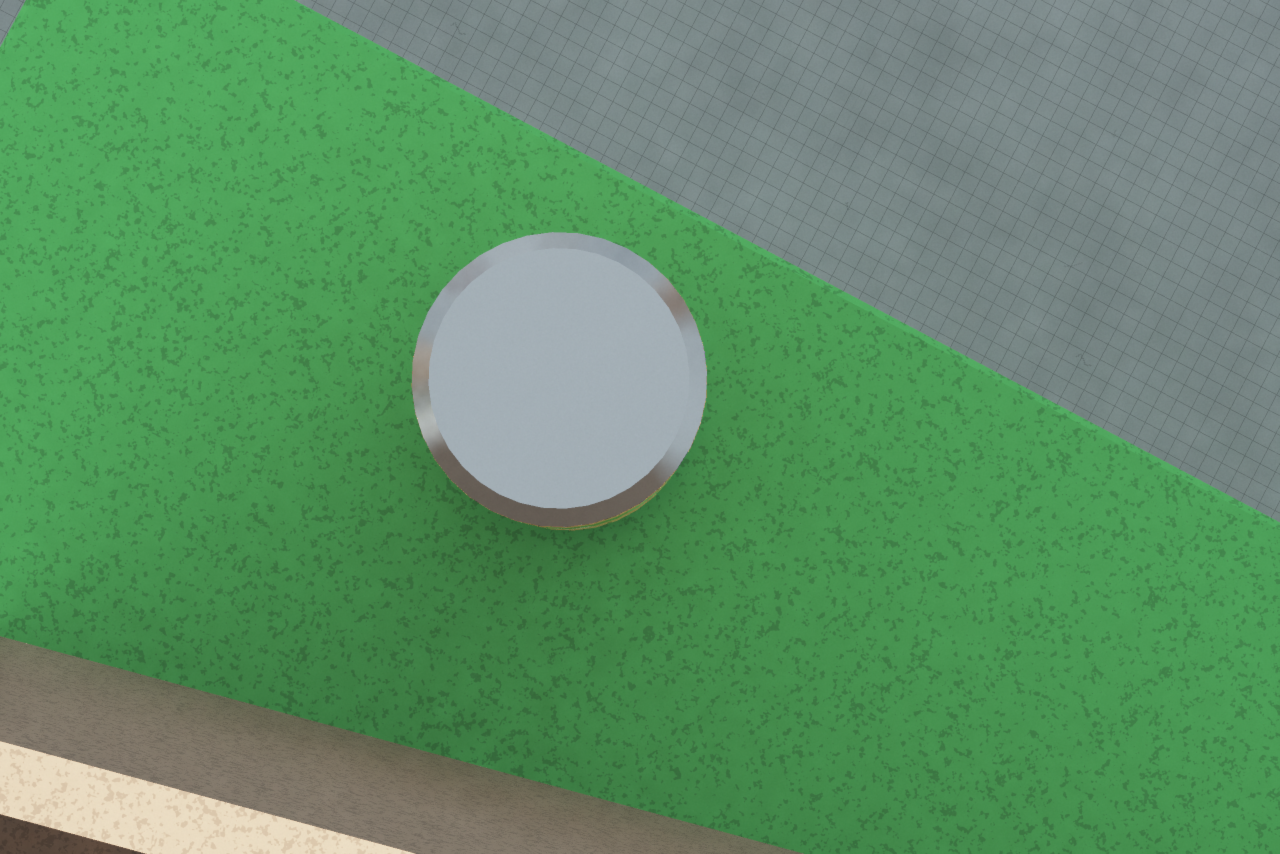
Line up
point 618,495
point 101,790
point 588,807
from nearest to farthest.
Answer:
point 101,790, point 618,495, point 588,807

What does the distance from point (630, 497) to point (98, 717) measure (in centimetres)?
12.6

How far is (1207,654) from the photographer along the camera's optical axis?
0.756 metres

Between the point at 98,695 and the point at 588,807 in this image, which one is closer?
the point at 98,695

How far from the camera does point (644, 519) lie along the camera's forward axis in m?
0.756

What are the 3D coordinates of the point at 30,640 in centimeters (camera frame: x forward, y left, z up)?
(75.3, 16.0, -5.6)

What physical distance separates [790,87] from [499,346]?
800mm

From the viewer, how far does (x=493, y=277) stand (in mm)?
636

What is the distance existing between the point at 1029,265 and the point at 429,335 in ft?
2.666

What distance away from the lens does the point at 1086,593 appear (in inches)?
29.77

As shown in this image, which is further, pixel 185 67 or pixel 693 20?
pixel 693 20

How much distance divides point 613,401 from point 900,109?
2.641 ft

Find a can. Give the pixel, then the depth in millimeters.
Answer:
[559, 380], 635 millimeters

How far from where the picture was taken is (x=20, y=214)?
758 mm

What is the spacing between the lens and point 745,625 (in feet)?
2.477

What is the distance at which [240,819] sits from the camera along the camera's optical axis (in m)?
0.533

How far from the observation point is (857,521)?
756 mm

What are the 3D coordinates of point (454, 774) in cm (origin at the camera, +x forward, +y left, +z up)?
(71.0, 4.6, -8.6)
